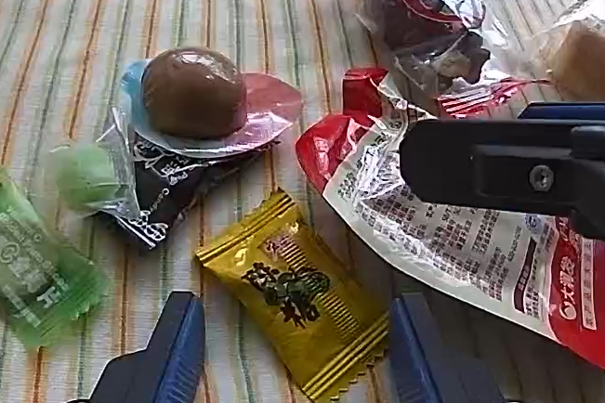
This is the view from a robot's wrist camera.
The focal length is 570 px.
Question: Would the yellow candy packet at (324, 330) go between two walls 5cm apart? Return a boolean.
Answer: true

Question: How far is the yellow candy packet at (324, 330) from where the picture was taken?
Answer: 12.2cm

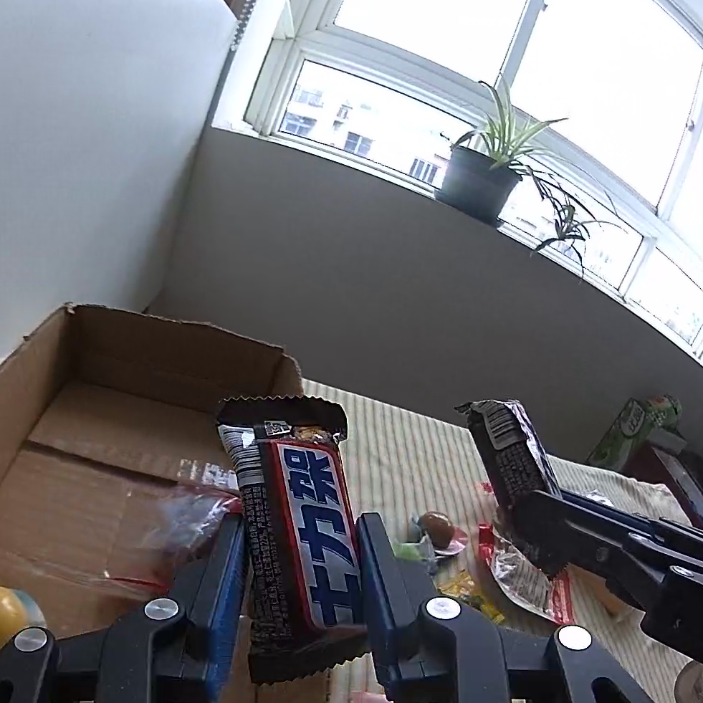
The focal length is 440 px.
Question: Would the dark snack at (308, 625) go between two walls 4.5cm apart? Return a boolean.
Answer: true

Question: How far is the cardboard box at (61, 454) from where the picture was taken?
Answer: 23.5cm

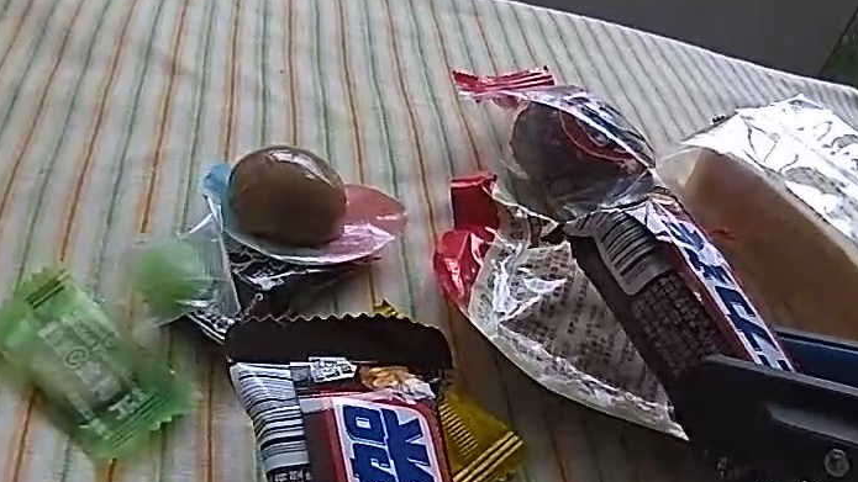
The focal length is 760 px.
Question: How far is the dark snack at (289, 199) from where the picture was taken?
Answer: 16.5cm

